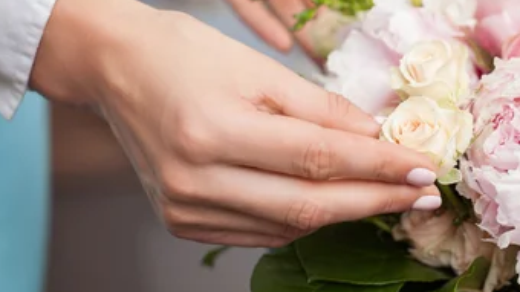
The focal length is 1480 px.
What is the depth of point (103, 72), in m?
0.66
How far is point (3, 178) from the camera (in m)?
0.94
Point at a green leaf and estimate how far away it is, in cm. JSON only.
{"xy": [360, 257], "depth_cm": 68.4}
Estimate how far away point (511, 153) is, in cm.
63.4
